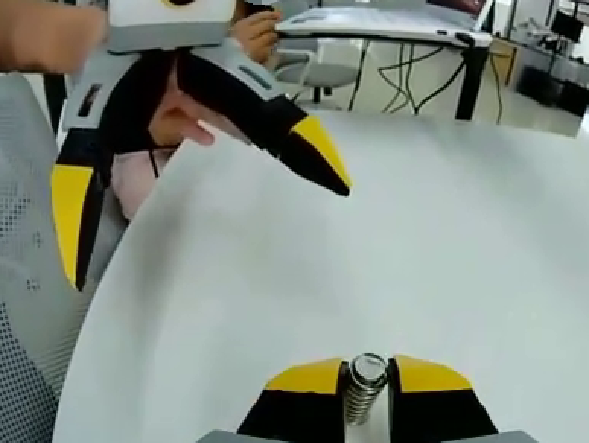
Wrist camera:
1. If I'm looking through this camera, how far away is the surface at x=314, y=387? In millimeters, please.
86 mm
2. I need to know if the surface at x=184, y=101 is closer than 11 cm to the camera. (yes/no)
No
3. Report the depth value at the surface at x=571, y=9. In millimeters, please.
3035 mm
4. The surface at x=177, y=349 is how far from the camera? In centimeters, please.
17.3 cm
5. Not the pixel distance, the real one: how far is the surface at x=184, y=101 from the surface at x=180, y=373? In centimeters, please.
18.0 cm
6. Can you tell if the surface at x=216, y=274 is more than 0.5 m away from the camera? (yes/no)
No
